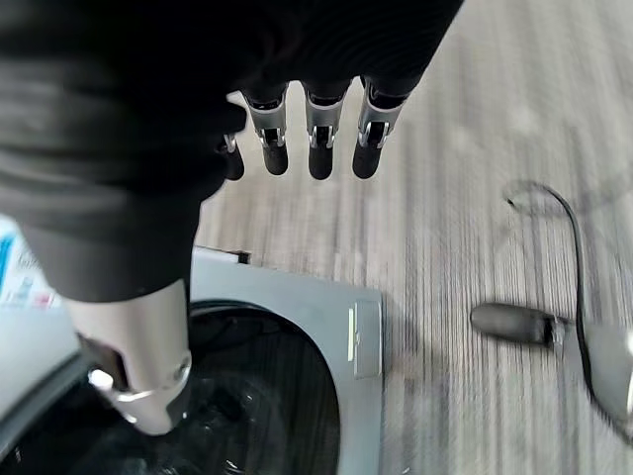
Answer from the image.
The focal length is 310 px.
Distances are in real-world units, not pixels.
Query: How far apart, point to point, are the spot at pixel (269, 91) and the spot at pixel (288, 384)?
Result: 0.372 m
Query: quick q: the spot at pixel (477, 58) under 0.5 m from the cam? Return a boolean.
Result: false
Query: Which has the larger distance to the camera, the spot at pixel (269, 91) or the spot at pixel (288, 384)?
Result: the spot at pixel (288, 384)
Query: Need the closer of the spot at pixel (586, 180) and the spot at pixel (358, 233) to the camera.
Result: the spot at pixel (586, 180)
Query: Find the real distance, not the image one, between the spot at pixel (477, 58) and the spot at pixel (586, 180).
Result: 0.359 m
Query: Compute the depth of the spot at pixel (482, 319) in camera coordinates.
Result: 0.570 m
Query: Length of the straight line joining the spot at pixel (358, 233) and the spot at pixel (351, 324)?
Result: 0.311 m
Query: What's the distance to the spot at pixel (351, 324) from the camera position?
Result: 0.538 m
